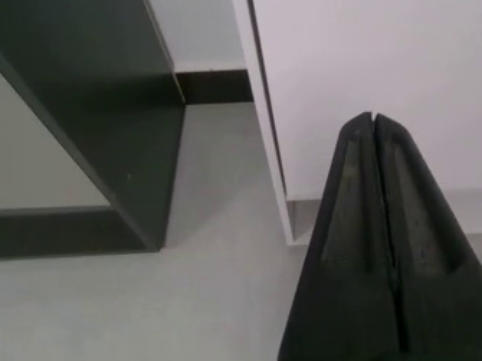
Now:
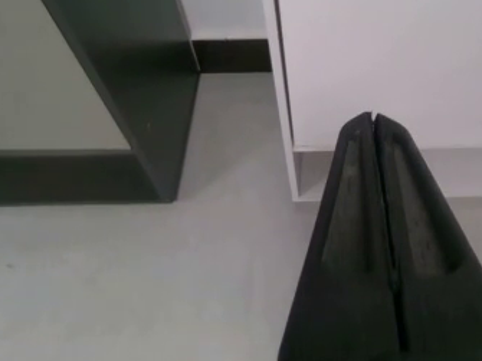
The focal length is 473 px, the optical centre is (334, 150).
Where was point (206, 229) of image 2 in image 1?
[196, 278]
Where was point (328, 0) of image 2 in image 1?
[321, 54]
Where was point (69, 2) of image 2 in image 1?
[31, 61]
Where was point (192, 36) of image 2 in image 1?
[175, 68]
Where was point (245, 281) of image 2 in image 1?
[239, 335]
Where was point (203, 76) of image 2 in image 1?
[189, 108]
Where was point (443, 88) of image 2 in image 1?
[448, 134]
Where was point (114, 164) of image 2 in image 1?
[95, 212]
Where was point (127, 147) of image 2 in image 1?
[106, 202]
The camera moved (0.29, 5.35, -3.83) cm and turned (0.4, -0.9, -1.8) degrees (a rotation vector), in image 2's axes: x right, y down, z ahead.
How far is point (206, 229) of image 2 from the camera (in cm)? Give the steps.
Same point in image 1: (196, 278)
Lens distortion: small
Corrected for the turn = (196, 278) rotated by (-0.4, 0.9, 1.8) degrees = (200, 277)
Disparity in y = 277 - 229 = 48 px
Pixels from centre = 277 - 150 = 127 px
Depth = (focal length × move down - pixels from centre × move ahead) / disparity = (473 × 5.35 - 127 × (-3.83)) / 48 = (2530.55 - (-486.41)) / 48 = 3016.96 / 48 = 62.9 cm
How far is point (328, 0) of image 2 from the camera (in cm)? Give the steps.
Same point in image 1: (321, 54)
Lens distortion: small
Corrected for the turn = (321, 54) rotated by (-0.4, 0.9, 1.8) degrees = (331, 57)
Disparity in y = 57 - 0 = 57 px
Pixels from centre = 57 - 150 = -93 px
Depth = (focal length × move down - pixels from centre × move ahead) / disparity = (473 × 5.35 - (-93) × (-3.83)) / 57 = (2530.55 - 356.19) / 57 = 2174.36 / 57 = 38.1 cm
